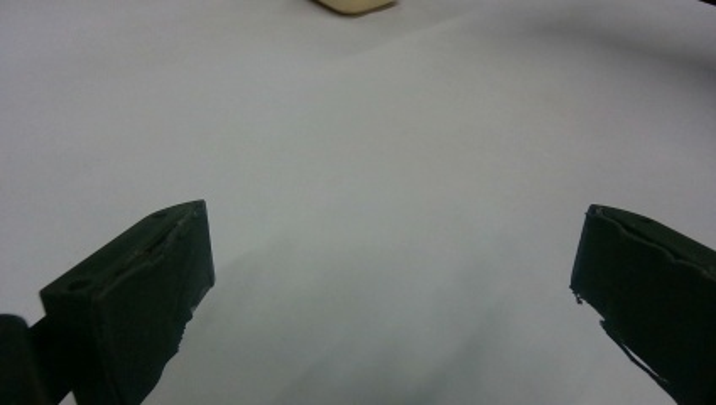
what's the real distance the point at column 254, row 130 to the point at column 375, row 129
A rough figure will do. -> 3 in
what's the real distance the point at column 691, row 26 to the point at column 537, row 201
A rough figure will do. -> 14 in
what's the real distance the point at column 135, row 206 to the point at column 625, row 105
A rough figure will do. -> 13 in
I want to know how far the point at column 375, row 129 is from the camera. A rough figure will do. -> 9 in
